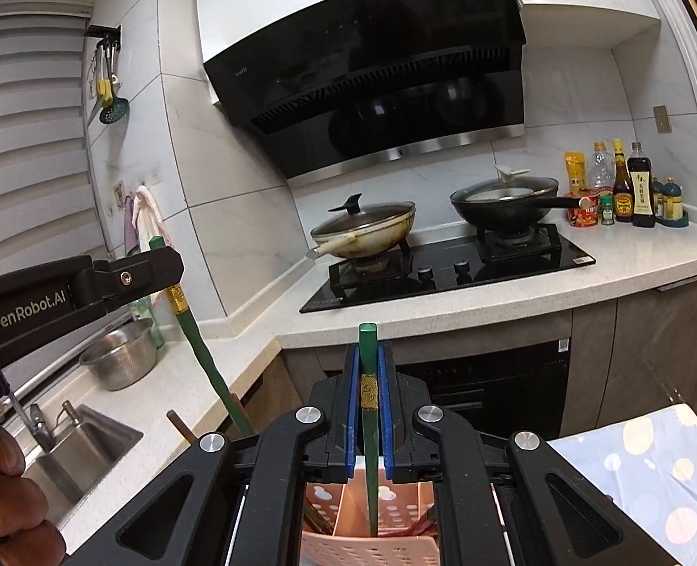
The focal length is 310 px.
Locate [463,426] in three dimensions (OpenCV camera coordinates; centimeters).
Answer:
(2.8, 3.6, 6.8)

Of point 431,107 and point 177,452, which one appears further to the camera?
point 431,107

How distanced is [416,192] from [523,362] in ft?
2.344

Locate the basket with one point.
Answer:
[363, 559]

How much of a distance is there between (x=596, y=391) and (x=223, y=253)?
1.054 meters

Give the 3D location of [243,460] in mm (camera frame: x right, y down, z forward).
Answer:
(-27, 44, 66)

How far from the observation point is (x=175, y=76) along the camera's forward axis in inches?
24.68

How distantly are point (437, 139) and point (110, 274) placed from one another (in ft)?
3.410

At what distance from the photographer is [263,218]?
1007mm

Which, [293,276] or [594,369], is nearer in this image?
[594,369]

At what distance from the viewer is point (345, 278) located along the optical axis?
0.914m

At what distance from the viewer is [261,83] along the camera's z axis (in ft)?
2.417

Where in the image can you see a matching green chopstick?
(370,482)

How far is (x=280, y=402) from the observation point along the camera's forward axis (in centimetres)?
70.5

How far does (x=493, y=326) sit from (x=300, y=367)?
46.7 cm

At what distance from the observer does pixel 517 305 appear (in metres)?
0.541

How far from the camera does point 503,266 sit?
697mm

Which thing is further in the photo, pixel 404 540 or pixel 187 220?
pixel 187 220

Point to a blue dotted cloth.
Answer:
[669,466]

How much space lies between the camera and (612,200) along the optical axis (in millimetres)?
717
